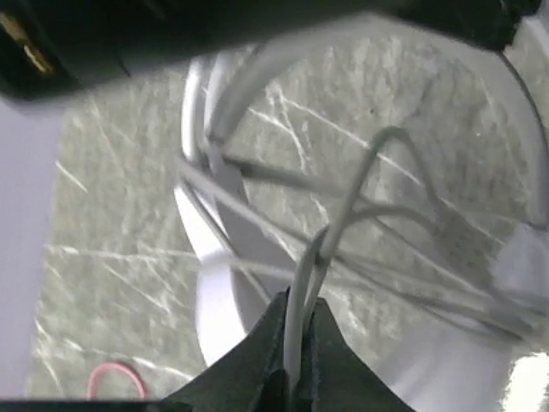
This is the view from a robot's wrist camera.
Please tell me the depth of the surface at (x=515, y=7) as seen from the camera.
6.4 inches.

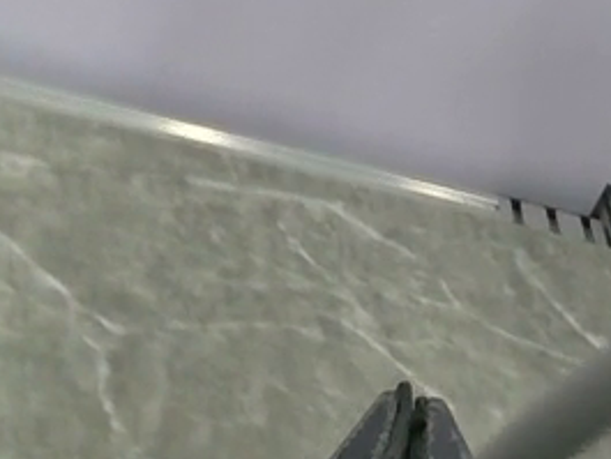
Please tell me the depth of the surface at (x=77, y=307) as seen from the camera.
19.3 inches.

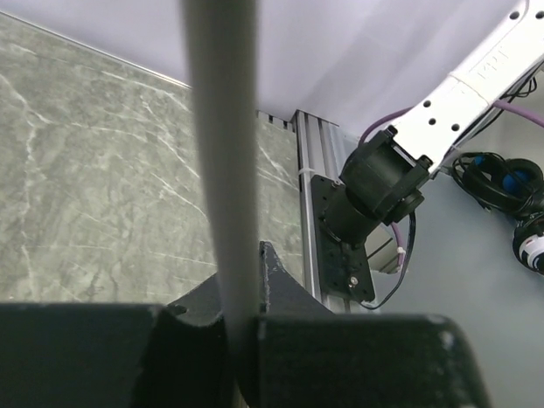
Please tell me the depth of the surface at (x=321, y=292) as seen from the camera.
15.1 inches.

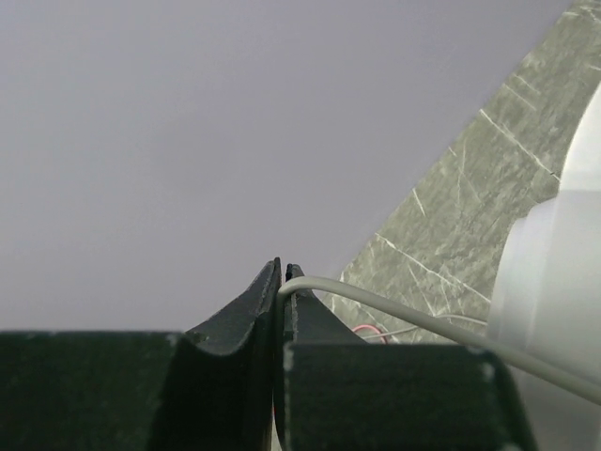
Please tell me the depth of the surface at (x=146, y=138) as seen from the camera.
18.1 inches.

